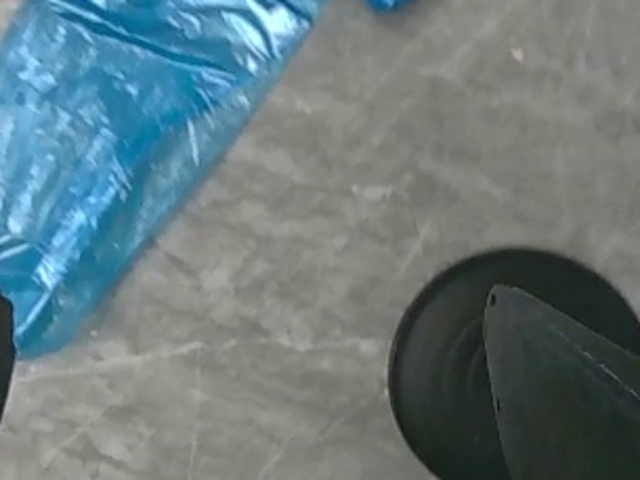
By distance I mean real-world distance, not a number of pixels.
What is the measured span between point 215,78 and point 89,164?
66 millimetres

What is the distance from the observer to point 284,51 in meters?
0.351

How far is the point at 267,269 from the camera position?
35.7 centimetres

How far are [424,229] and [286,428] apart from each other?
4.11 inches

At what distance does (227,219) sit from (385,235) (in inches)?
2.68

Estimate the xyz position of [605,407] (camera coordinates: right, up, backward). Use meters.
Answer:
(0.033, -0.019, -0.098)

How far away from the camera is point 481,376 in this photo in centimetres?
34.6

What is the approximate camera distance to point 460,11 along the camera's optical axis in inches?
13.91

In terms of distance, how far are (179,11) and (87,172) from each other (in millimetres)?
80

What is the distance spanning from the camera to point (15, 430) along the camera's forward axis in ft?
1.171

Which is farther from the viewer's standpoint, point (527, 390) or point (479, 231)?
point (479, 231)

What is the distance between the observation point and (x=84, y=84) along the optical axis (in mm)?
348

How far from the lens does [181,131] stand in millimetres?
351

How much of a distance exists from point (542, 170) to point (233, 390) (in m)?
0.163

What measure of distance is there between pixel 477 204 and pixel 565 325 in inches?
9.39

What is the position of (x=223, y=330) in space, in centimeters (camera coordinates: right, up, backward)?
(-4.2, -3.9, -35.7)

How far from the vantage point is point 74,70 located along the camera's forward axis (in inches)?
13.69

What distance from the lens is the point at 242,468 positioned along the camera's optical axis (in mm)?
361

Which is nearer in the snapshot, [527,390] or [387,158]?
[527,390]

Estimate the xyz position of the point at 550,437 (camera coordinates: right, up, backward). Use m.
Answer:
(0.032, -0.027, -0.119)
